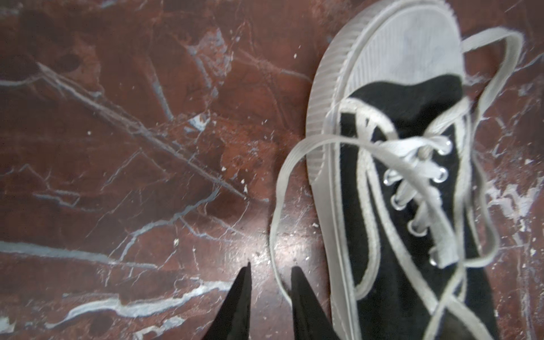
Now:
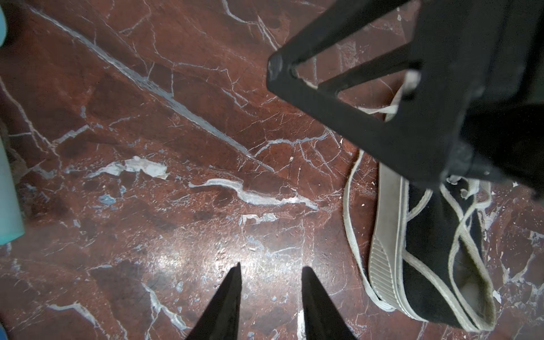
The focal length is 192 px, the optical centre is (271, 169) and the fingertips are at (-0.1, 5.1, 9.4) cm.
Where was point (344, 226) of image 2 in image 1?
[286, 294]
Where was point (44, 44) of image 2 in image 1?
out of view
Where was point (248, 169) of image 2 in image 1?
[118, 279]
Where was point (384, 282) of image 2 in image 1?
out of view
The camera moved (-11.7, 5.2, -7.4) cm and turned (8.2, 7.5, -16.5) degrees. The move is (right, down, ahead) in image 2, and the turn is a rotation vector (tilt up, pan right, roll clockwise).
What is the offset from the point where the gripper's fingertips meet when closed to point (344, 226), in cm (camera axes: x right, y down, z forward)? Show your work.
Same point in image 1: (286, 294)
Lens distortion: small
With the camera's turn undone = (286, 294) rotated by (-8.2, -7.5, 16.5) degrees = (216, 334)
Parallax in x = 216 - 344 = -128 px
Pixels from centre = 216 - 271 = -55 px
Depth = (focal length × move right - pixels from centre × move ahead) / parallax = (192 × (-11.7) - (-55) × (-7.4)) / (-128) = (-2246.4 - 407) / (-128) = -2653.4 / (-128) = 20.7 cm
Right of the camera ≈ 7.9 cm
Down from the camera ≈ 5.8 cm
From the fingertips = (right, down, depth) - fingertips = (7.9, 5.8, 20.7) - (-0.1, 5.1, 9.4) = (8.0, 0.7, 11.3) cm
Would the fingertips close on that exact spot? no
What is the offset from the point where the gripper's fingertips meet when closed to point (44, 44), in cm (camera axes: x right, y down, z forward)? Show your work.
Same point in image 1: out of view, so can't triangulate
Depth by eye ≈ 13.8 cm
Right of the camera ≈ -16.4 cm
Down from the camera ≈ -8.4 cm
From the fingertips = (right, down, depth) - fingertips = (-16.4, -8.4, 13.8) - (-0.1, 5.1, 9.4) = (-16.3, -13.5, 4.4) cm
Would the fingertips close on that exact spot? no
